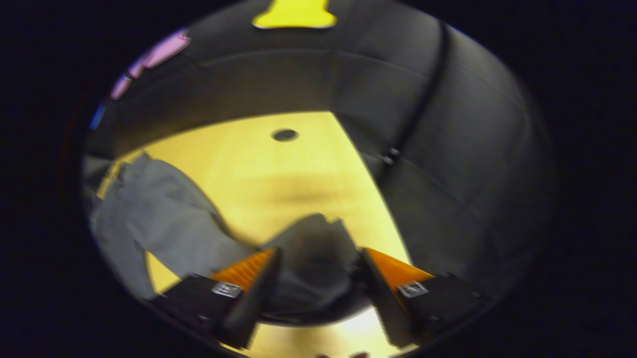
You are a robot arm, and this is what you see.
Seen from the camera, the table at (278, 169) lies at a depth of 24.5 centimetres.
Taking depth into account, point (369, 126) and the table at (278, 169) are 30.9 centimetres apart.
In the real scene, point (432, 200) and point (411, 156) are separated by 14.8 centimetres, point to point.
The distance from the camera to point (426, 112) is 30.2 centimetres.
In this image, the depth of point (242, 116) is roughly 37.5 centimetres.
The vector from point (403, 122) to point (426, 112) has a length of 7.8 centimetres.
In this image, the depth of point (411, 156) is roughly 38.2 centimetres.
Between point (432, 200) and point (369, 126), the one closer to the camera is point (432, 200).
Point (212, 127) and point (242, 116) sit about 10.0 centimetres from each other.
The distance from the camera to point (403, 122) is 36.9 centimetres.
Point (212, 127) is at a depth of 35.9 centimetres.
